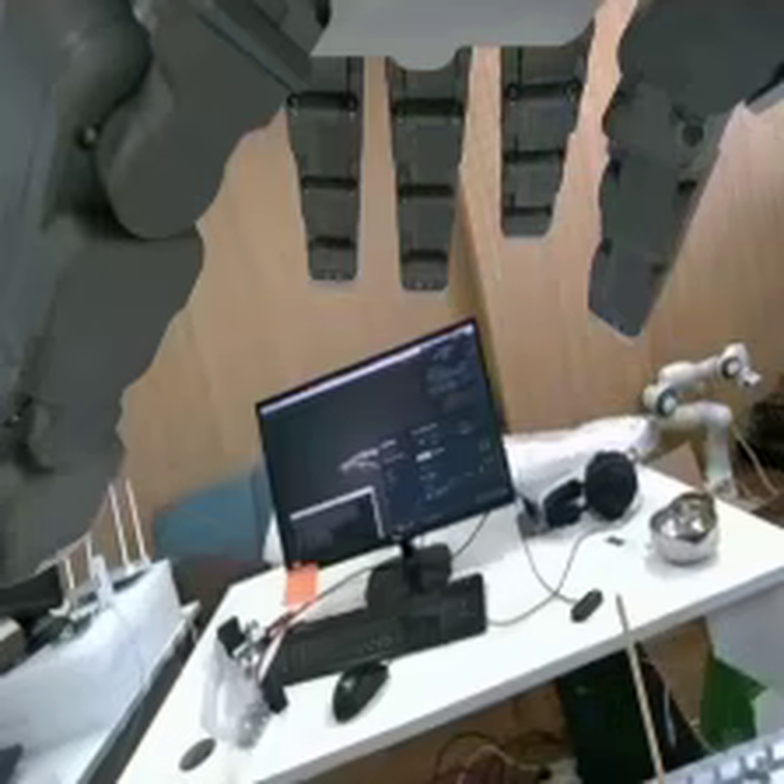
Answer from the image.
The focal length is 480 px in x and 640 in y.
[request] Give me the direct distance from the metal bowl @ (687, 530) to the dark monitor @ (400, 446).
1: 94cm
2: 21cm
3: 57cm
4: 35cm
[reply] 3
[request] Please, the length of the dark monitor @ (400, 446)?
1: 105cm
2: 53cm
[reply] 2
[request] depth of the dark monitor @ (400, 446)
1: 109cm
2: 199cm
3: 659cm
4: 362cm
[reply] 1
